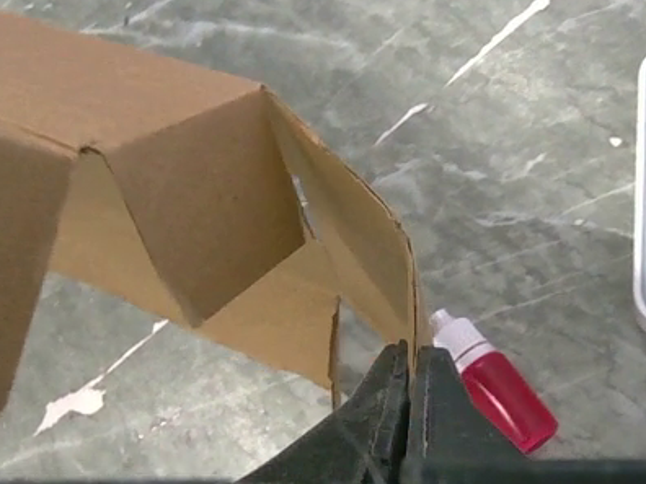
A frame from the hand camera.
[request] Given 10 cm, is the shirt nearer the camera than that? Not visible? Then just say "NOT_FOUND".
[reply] NOT_FOUND
[request] At which pixel can you see a small red bottle, and how far away, in centimeters? Not visible? Then just say "NOT_FOUND".
[reply] <499, 398>, 23 cm
